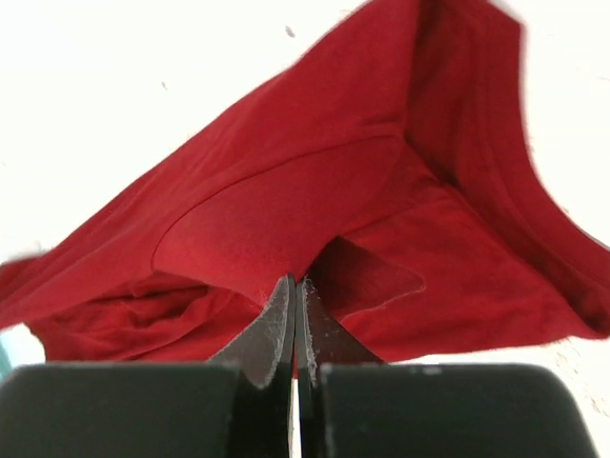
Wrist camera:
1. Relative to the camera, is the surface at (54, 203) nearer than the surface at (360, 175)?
no
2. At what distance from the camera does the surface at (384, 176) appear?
~10.4 inches
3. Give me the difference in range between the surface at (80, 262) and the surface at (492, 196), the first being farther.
~7.1 inches
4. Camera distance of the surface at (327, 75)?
~10.3 inches
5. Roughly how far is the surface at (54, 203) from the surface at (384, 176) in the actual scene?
~15.8 inches
